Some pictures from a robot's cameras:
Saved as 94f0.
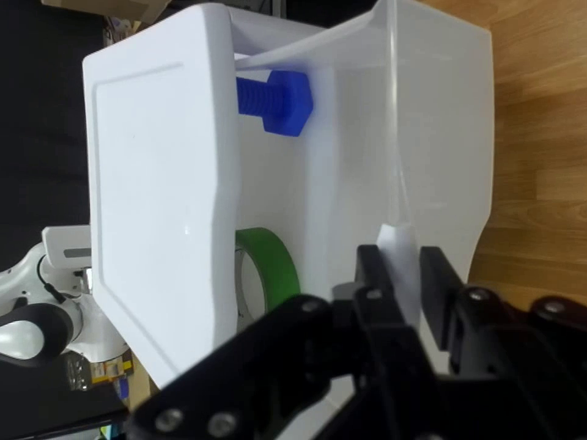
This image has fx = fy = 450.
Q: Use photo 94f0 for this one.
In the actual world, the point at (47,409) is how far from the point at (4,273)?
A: 114.6 cm.
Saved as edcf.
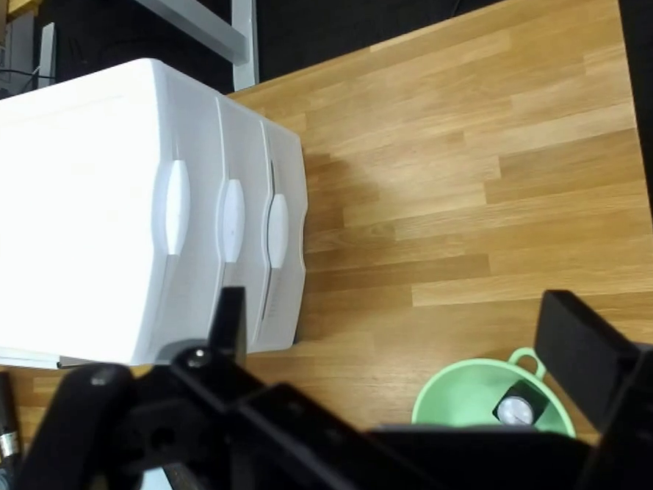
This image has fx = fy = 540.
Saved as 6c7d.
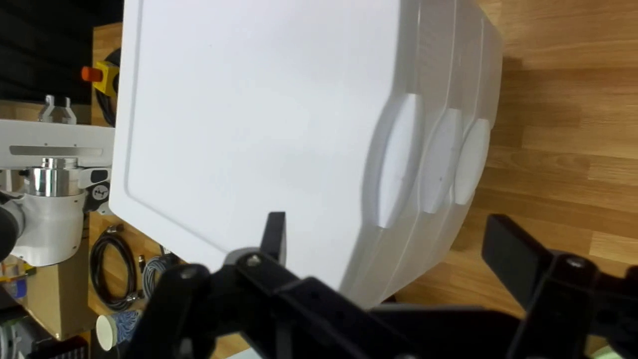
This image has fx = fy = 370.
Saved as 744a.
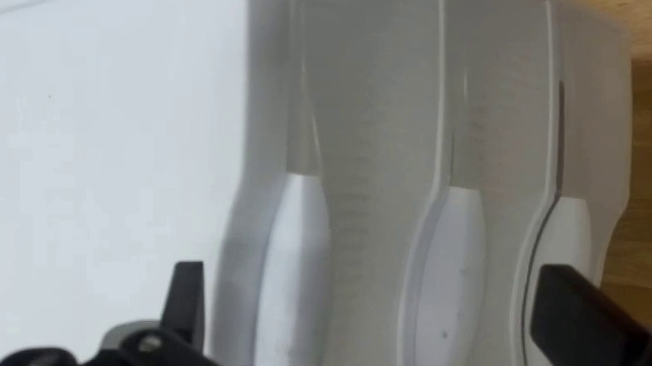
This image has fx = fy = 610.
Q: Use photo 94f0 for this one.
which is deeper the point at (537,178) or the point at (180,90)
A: The point at (537,178).
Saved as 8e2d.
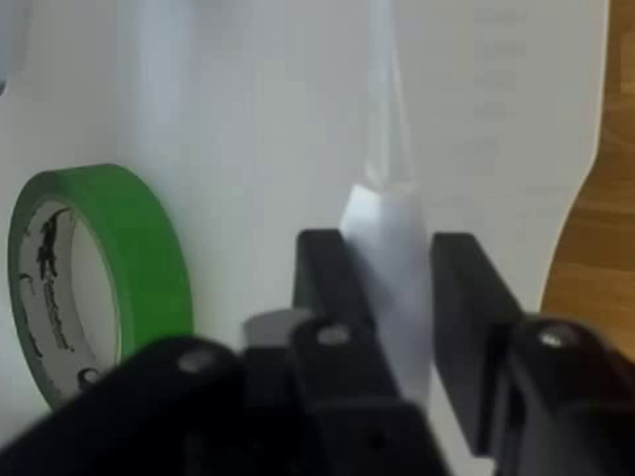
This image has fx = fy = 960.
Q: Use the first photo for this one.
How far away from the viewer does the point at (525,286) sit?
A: 39.2 cm.
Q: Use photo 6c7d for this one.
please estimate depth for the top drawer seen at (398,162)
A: 23.1 cm.
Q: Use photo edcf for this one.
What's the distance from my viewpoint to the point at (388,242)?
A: 66.1 cm.
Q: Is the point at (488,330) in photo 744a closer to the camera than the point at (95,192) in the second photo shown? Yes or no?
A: Yes.
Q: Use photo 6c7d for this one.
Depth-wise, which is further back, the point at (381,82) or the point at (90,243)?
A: The point at (90,243).
